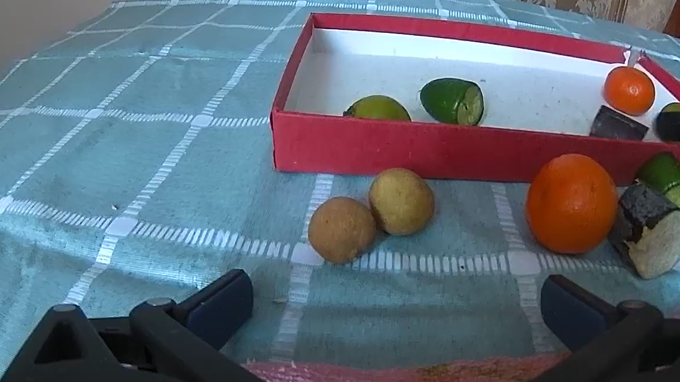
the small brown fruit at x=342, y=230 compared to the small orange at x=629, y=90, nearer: the small brown fruit
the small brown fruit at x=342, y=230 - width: 26 mm
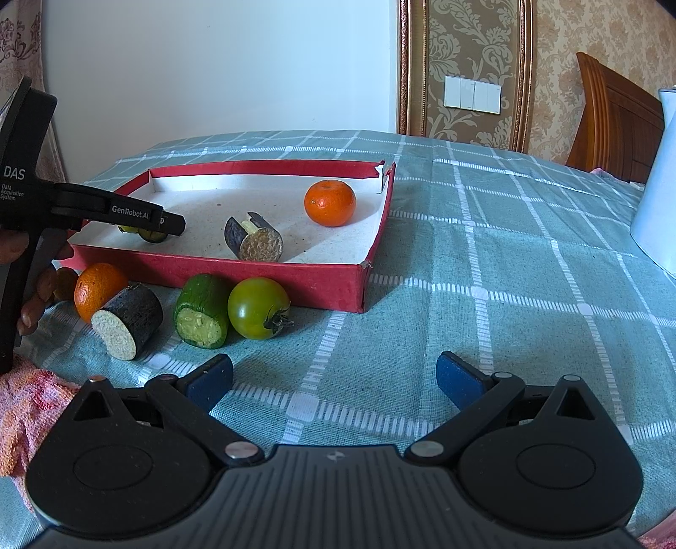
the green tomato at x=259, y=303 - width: 33 mm
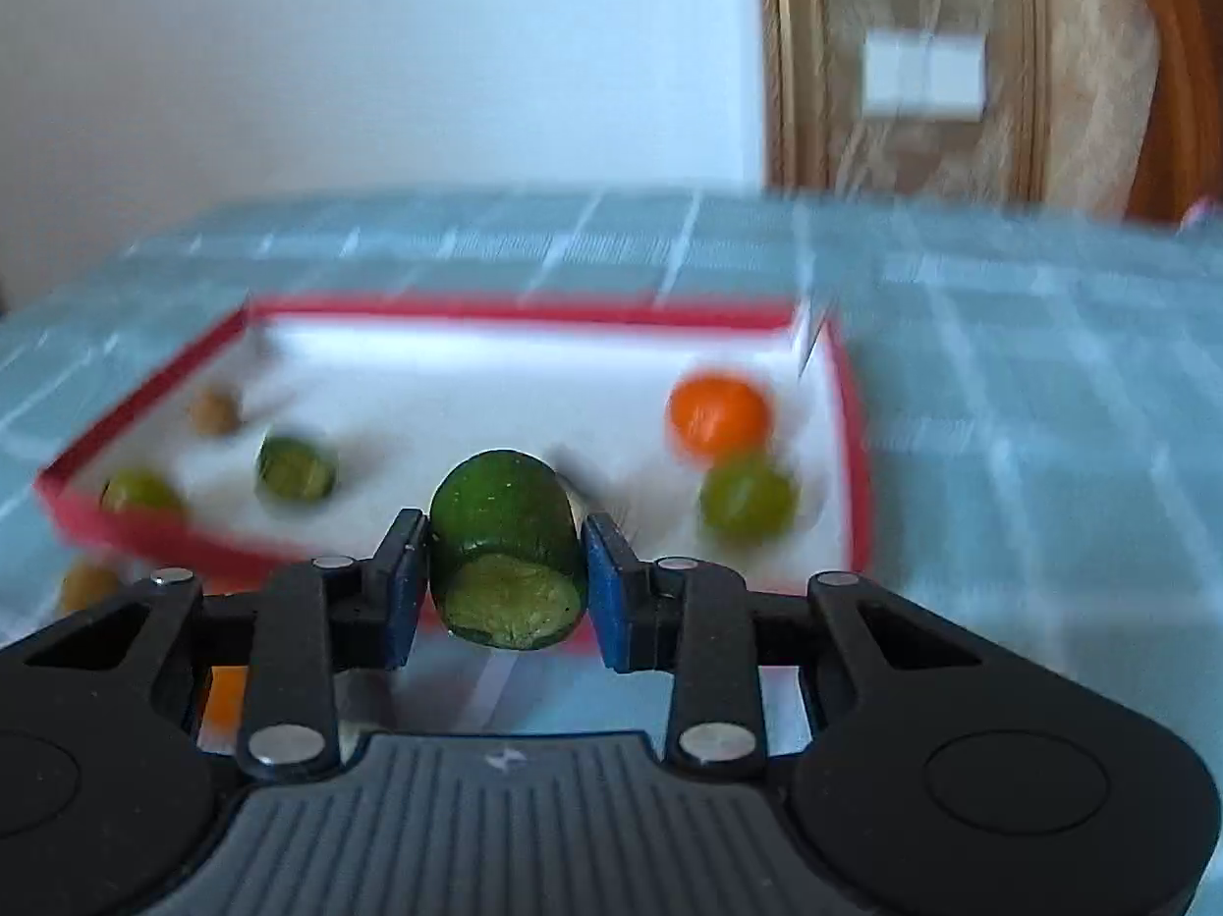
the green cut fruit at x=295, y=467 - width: 32 mm
